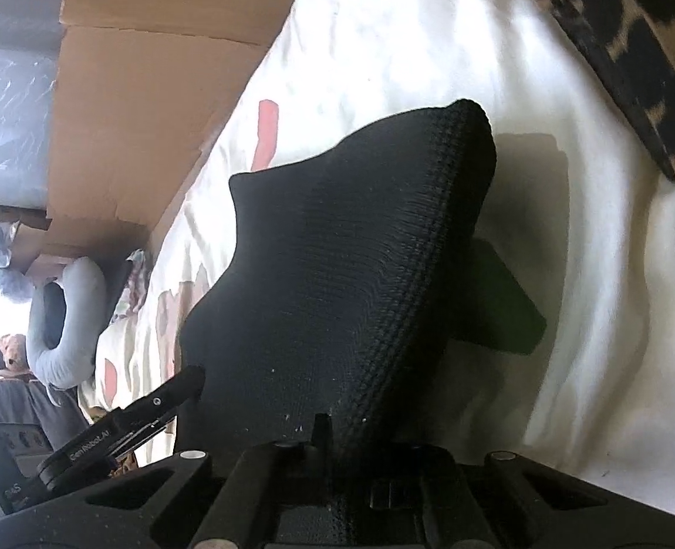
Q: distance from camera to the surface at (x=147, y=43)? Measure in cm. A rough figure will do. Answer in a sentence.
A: Looking through the camera, the surface at (x=147, y=43) is about 37 cm away.
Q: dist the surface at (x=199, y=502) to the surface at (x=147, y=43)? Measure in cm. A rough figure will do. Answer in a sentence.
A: The segment joining the surface at (x=199, y=502) and the surface at (x=147, y=43) has a length of 44 cm.
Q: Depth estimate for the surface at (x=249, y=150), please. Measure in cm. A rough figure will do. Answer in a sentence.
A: The distance from the camera to the surface at (x=249, y=150) is 34 cm.
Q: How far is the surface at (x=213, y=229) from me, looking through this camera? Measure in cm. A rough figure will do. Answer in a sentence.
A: The surface at (x=213, y=229) has a depth from the camera of 38 cm.
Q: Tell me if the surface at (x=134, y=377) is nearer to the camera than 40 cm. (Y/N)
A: N
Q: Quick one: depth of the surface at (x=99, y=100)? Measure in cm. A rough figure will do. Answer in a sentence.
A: In camera coordinates, the surface at (x=99, y=100) has a depth of 44 cm.
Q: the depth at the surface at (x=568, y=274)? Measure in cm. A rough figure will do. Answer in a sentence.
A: From the lens, the surface at (x=568, y=274) is about 12 cm away.
